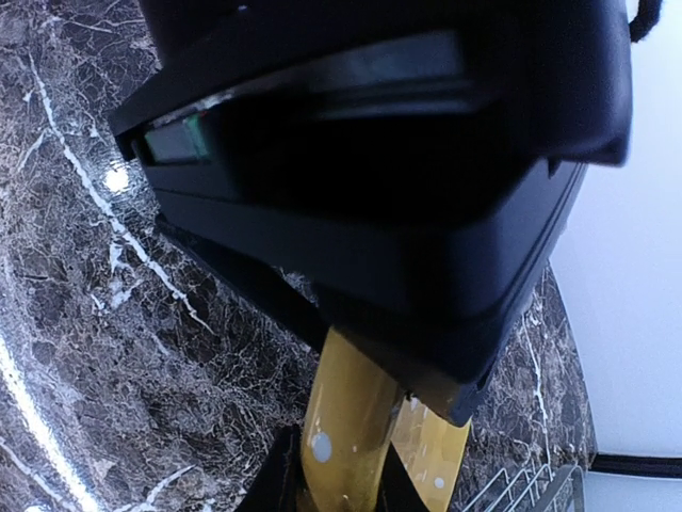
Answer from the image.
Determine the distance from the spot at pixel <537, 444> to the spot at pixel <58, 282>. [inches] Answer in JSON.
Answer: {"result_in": 22.0}
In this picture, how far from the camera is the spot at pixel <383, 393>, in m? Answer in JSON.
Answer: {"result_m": 0.065}
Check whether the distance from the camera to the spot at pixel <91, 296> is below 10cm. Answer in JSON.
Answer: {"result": false}
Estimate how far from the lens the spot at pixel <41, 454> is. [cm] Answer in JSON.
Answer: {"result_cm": 16.1}
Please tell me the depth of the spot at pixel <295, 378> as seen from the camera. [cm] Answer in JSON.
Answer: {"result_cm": 26.3}
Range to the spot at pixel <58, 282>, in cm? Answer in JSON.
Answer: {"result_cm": 19.3}
